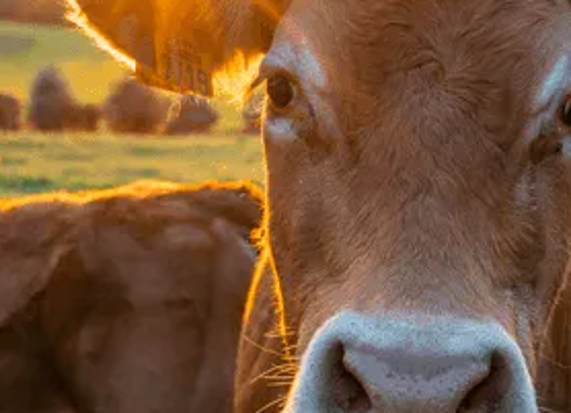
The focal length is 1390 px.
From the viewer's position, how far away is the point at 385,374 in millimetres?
2229

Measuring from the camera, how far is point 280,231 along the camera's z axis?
2890 millimetres

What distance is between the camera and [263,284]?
3.70m

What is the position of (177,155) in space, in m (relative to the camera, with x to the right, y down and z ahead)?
(-1.39, -0.66, 17.87)

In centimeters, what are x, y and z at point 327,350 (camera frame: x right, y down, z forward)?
(7, 24, 233)

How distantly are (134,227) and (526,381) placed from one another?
2989 mm

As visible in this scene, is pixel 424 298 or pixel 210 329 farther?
pixel 210 329

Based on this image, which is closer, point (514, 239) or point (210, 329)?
point (514, 239)

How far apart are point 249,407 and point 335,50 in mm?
1307

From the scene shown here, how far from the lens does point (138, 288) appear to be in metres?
5.02

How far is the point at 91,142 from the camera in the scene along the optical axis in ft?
59.8

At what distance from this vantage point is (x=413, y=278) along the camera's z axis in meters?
2.36

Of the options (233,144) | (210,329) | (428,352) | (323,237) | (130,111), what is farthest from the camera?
(130,111)

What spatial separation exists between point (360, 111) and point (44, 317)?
277cm

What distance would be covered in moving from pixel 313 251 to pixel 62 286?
2526 millimetres

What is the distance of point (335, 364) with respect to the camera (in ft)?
7.68

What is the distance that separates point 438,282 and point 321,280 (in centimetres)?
37

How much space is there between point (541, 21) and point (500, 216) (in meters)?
0.43

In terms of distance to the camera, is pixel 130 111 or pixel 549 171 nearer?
pixel 549 171

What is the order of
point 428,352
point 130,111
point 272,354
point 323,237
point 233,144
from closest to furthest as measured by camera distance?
1. point 428,352
2. point 323,237
3. point 272,354
4. point 233,144
5. point 130,111

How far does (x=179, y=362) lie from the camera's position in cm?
493

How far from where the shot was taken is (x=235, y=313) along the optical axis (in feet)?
16.3

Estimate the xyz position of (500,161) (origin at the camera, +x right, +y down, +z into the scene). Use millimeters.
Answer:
(398, -84, 2572)
